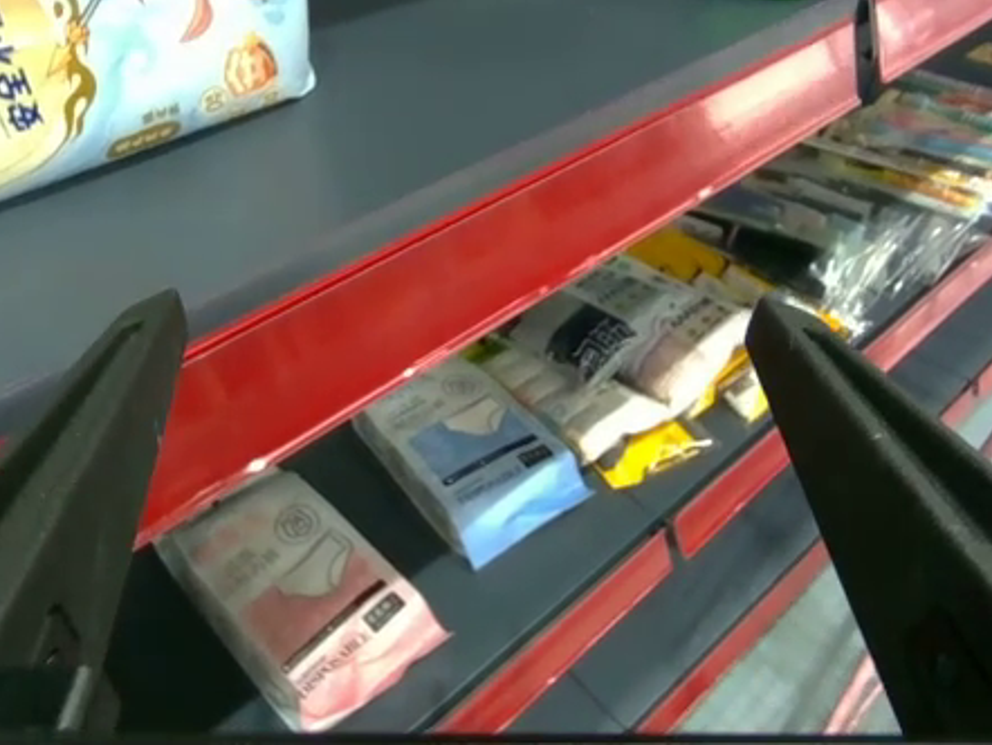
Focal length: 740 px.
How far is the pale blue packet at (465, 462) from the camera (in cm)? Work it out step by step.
Real size ≈ 12.1 cm
Opposite edges: (416, 502), (526, 413)
Size in the image = √((526 - 416)² + (502 - 413)²) = 141 px
Distance = focal length × real size / size in the image = 740 × 12.1 / 141 = 63.5 cm
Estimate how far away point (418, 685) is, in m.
0.521
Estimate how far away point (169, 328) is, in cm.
12.3
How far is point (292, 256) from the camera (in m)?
0.203
